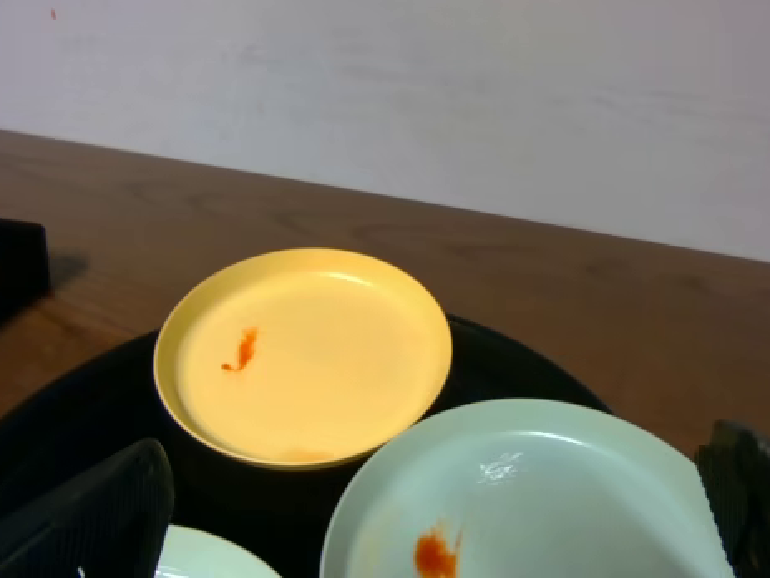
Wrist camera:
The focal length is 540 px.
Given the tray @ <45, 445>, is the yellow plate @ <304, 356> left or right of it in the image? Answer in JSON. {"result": "right"}
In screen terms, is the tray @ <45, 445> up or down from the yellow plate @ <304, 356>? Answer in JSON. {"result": "down"}
